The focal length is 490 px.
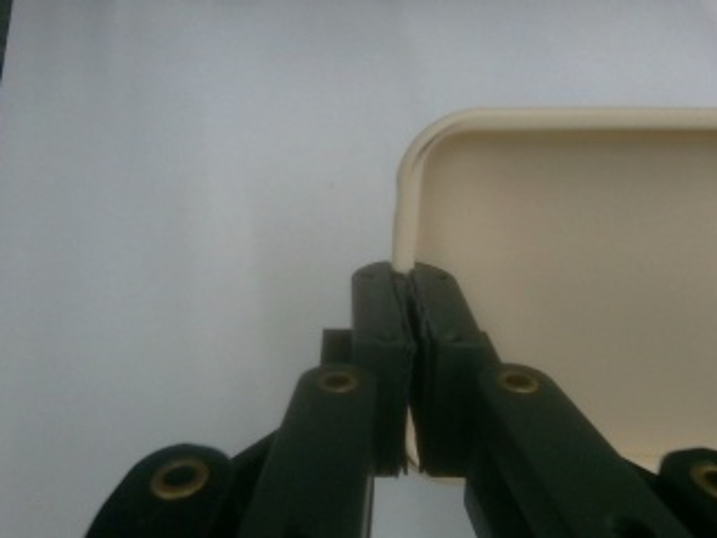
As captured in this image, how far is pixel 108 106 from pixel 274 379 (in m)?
0.147

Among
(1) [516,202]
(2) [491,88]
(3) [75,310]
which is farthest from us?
(2) [491,88]

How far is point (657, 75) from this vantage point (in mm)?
262

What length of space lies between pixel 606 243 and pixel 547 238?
1.2 centimetres

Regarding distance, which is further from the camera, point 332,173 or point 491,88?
point 491,88

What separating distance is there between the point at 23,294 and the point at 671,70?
0.331 m

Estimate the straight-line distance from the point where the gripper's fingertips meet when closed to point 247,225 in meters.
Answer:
0.111

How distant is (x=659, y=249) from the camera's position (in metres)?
0.096

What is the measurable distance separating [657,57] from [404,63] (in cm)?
14.3

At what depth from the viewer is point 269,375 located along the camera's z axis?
18.3cm

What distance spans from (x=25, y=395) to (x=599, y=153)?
195 millimetres

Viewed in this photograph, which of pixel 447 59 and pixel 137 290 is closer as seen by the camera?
pixel 137 290

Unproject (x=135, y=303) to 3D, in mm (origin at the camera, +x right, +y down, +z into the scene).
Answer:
(-87, 13, 189)

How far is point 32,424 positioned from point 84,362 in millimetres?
26

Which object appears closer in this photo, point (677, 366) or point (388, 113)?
point (677, 366)

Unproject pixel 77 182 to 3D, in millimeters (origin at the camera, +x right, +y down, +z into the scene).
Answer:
(-119, -37, 204)

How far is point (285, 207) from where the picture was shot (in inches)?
8.28

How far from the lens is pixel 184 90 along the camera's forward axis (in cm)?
22.8

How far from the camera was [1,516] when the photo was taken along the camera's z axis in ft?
0.518

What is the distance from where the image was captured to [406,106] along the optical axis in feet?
0.779

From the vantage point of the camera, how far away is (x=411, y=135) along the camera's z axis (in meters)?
0.231

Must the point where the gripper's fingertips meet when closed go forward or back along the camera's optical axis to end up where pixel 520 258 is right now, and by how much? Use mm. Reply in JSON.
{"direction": "back", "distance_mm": 17}

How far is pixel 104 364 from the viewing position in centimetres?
17.9

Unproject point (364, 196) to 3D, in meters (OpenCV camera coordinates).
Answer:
(0.002, -0.032, 0.217)

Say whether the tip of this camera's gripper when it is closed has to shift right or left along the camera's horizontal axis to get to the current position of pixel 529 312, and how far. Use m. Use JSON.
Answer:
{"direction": "right", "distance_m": 0.027}

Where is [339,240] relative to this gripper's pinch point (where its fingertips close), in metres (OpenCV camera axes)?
(-0.016, -0.018, 0.094)

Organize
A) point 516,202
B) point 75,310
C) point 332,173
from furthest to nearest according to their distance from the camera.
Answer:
point 332,173, point 75,310, point 516,202
